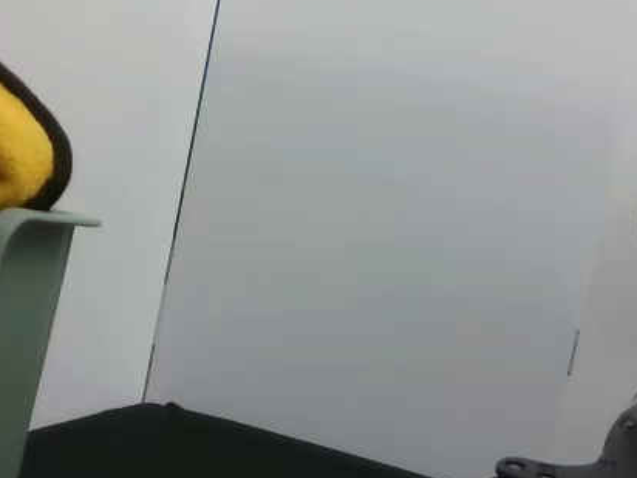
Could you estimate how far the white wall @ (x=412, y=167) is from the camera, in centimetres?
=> 86.9 cm.
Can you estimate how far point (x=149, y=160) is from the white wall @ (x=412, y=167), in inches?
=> 9.4 in.
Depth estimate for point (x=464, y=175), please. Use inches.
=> 33.8 in.
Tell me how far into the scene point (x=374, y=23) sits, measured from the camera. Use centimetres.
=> 88.5 cm.
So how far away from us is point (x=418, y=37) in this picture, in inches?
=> 34.5 in.
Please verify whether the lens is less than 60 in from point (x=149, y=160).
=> Yes.
